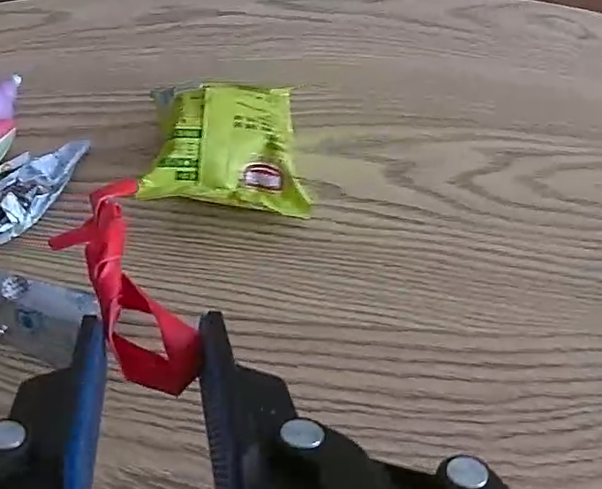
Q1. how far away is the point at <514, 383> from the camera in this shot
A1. About 205 mm.

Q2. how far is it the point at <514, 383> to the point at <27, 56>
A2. About 372 mm.

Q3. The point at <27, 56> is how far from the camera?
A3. About 345 mm.

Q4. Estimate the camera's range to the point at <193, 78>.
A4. About 320 mm.

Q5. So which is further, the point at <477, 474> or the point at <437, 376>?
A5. The point at <437, 376>.

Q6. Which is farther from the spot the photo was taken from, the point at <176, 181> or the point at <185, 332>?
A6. The point at <176, 181>.

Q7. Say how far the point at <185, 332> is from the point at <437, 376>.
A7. About 124 mm.

